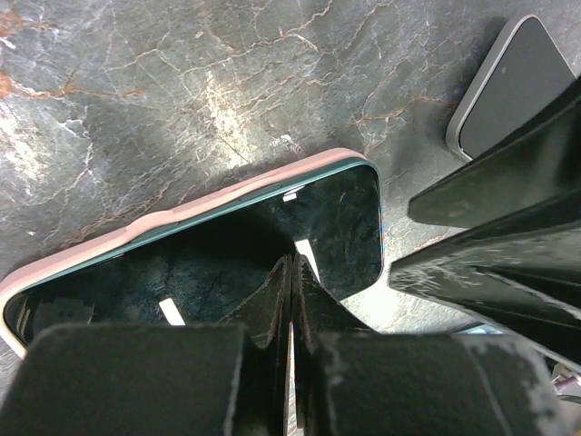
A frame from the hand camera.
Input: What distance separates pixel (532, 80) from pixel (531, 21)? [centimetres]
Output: About 3.0 centimeters apart.
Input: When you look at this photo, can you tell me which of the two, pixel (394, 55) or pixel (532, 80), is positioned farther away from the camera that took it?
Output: Looks like pixel (532, 80).
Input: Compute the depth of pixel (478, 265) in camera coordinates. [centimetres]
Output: Somewhere near 12.4 centimeters.
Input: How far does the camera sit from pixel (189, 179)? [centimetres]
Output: It's 13.6 centimeters away.
